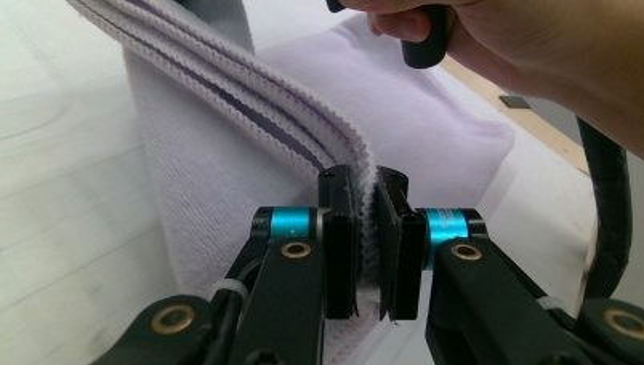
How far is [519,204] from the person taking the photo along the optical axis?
27.1 centimetres

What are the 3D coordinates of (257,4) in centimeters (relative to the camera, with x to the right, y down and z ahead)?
(-6.3, -17.3, 33.5)

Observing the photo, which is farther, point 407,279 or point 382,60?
point 382,60

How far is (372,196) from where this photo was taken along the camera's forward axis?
0.322 ft

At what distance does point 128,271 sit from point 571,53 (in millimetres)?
204

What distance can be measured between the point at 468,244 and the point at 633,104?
0.134 metres

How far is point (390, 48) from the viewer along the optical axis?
30.4 centimetres

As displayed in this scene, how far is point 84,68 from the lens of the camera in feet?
0.695

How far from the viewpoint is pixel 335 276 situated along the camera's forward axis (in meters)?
0.080

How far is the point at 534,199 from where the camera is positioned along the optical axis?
28.2 cm

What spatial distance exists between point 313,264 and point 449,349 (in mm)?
33

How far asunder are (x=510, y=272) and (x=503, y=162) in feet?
0.885

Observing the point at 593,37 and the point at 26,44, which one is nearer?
the point at 593,37

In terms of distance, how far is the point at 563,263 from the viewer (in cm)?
24.4

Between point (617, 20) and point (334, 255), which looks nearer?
point (334, 255)

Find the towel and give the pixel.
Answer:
(252, 124)

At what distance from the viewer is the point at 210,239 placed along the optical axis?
0.142 metres

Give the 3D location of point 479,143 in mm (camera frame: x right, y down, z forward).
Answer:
(126, -31, 275)
